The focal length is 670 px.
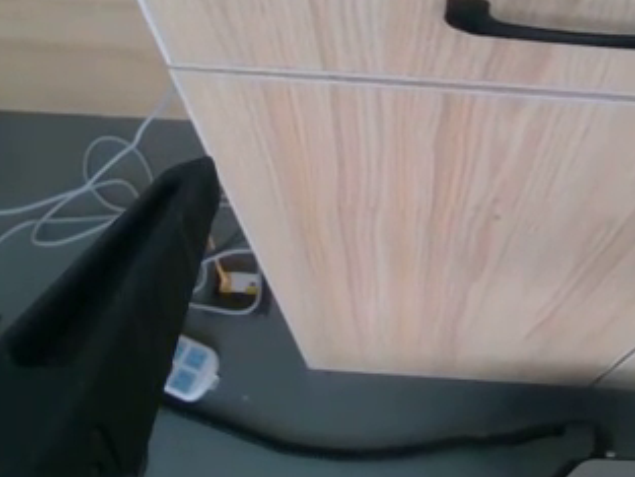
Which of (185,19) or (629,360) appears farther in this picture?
(629,360)

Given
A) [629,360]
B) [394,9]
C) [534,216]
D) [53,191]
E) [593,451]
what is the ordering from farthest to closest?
[53,191] > [593,451] > [629,360] > [534,216] > [394,9]

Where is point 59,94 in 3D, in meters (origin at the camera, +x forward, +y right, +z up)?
(1.177, -0.415, 0.239)

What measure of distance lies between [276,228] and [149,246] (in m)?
0.466

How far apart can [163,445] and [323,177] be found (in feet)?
2.164

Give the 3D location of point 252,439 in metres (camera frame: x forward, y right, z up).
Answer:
(0.997, -0.086, -0.283)

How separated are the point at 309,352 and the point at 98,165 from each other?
51.6 cm

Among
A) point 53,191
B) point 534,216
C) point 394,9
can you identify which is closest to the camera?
point 394,9

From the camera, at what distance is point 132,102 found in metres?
1.166

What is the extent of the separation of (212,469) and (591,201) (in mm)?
710

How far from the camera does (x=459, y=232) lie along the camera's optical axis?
54.0 centimetres

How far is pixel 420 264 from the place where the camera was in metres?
0.606

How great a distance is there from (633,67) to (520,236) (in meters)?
0.214

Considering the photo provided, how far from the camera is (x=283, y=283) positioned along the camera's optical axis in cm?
68.2

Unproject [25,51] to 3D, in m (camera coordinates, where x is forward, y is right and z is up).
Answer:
(1.091, -0.436, 0.285)

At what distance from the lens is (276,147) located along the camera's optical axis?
17.98 inches

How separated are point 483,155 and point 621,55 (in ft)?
0.393

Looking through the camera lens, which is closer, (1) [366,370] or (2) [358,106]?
(2) [358,106]

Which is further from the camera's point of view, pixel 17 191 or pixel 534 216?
pixel 17 191

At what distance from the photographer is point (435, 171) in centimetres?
45.8

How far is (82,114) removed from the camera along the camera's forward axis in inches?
47.90

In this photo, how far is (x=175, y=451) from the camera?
100.4 cm

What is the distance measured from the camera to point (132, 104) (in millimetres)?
1172
